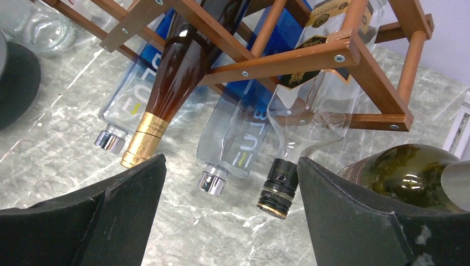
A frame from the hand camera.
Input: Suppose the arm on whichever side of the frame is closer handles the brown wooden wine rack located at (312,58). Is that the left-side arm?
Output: No.
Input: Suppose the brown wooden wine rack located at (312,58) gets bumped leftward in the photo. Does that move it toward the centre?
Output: Yes.
